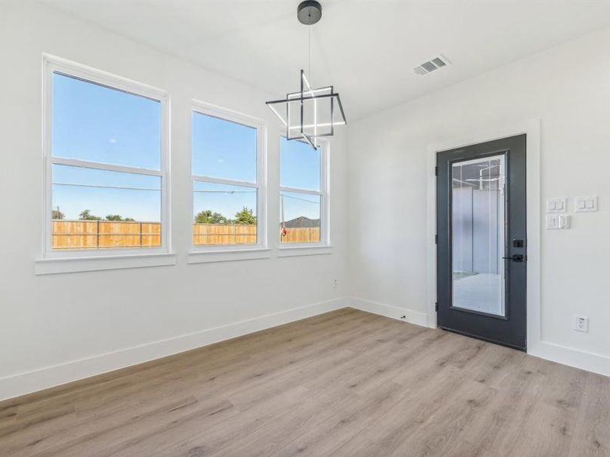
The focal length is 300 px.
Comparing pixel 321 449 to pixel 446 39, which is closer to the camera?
pixel 321 449

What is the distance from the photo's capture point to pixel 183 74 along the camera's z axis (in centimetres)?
302

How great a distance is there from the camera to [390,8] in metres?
2.38

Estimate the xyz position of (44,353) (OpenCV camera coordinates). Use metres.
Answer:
(-2.03, 0.97, 2.23)

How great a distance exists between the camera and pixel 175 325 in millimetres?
2938

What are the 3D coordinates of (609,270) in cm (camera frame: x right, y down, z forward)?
(257, 36, 265)

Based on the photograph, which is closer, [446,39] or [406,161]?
[446,39]

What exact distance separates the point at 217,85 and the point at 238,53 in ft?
1.60

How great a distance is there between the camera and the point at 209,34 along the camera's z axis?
2.66 m

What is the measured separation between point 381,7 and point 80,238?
3.12 m

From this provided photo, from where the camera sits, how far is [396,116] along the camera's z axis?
421 cm

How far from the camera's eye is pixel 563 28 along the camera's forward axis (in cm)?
267

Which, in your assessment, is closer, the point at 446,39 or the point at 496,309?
the point at 446,39

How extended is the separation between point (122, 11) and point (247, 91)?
1449 millimetres

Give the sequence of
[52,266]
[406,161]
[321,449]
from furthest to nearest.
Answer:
[406,161] > [52,266] > [321,449]

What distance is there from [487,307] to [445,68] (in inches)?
103

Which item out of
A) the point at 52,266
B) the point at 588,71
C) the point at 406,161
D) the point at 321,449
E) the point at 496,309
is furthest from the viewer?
the point at 406,161

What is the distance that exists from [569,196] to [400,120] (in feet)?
6.84

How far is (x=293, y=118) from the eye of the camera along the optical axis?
13.5 feet

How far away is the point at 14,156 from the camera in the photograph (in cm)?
212

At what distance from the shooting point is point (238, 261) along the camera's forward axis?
3452 mm

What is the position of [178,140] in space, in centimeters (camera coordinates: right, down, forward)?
(-130, -90, 298)

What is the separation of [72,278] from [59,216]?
527 millimetres
